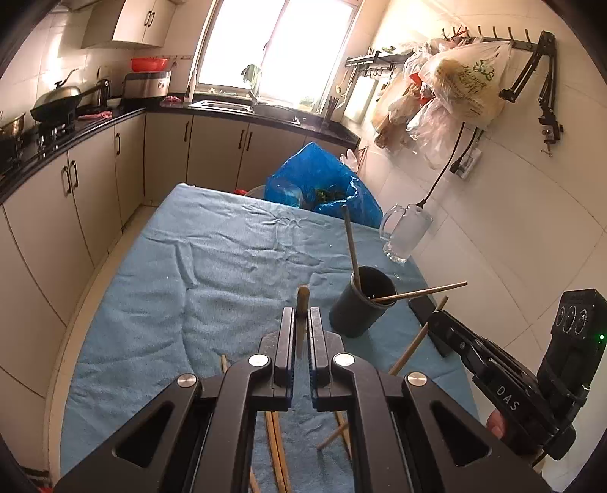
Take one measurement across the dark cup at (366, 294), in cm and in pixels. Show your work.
Actual span ≈ 12.6 cm
Edges: (332, 327), (386, 276)
Span in pixels = √((386 - 332)² + (327 - 276)²) = 74 px
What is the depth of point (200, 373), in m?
0.255
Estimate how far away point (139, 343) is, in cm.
24.6
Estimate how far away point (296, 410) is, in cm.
25.9
